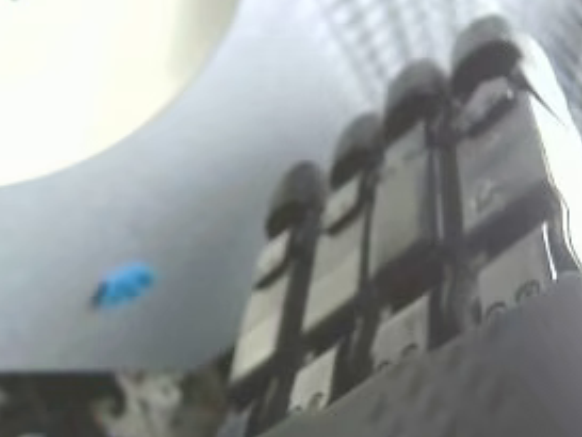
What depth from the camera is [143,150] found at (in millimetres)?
444

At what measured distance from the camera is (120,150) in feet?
1.414

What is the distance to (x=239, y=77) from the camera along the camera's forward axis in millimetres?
439

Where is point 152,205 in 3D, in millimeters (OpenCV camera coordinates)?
(-100, -9, 510)

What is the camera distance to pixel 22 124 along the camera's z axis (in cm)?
34.2

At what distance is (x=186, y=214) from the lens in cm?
54.8

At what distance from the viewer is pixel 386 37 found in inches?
19.64

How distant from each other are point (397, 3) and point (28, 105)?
0.809ft

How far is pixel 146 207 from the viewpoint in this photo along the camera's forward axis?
0.506 metres

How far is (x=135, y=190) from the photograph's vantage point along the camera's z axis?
477mm

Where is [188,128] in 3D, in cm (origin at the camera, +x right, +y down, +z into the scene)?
(-6.5, -5.6, 45.3)

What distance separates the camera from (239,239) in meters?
0.656

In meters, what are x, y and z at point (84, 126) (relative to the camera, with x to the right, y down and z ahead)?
(-0.102, -0.044, 0.353)
